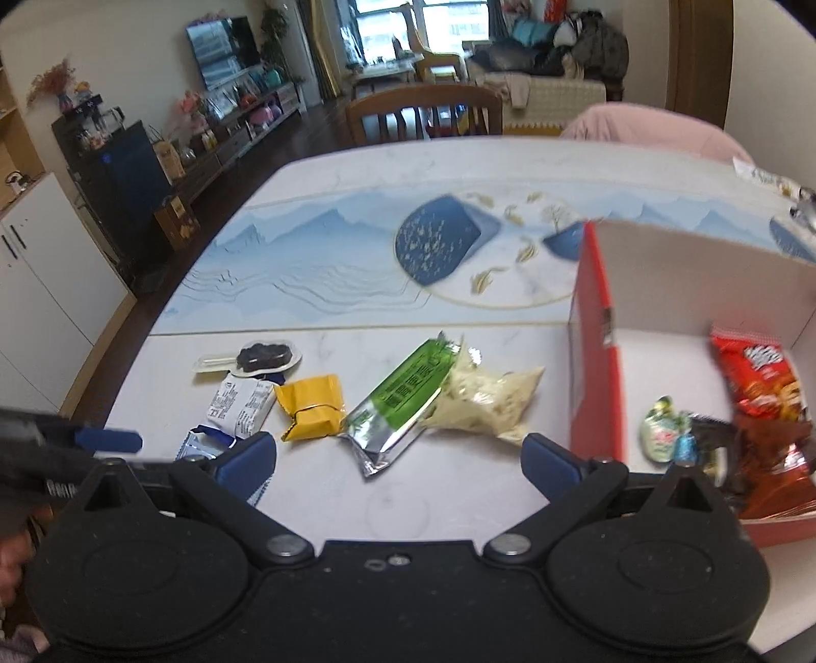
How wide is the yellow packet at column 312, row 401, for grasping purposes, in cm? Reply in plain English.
Measured across, the yellow packet at column 312, row 401 comes to 4.6 centimetres.
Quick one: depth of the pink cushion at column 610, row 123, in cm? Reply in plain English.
Along the camera's viewing axis, the pink cushion at column 610, row 123 is 67.8 centimetres out.
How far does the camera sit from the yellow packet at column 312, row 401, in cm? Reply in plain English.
The range from the camera to the yellow packet at column 312, row 401 is 28.9 centimetres.
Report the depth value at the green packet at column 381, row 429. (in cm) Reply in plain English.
The green packet at column 381, row 429 appears at a camera distance of 26.5 centimetres.
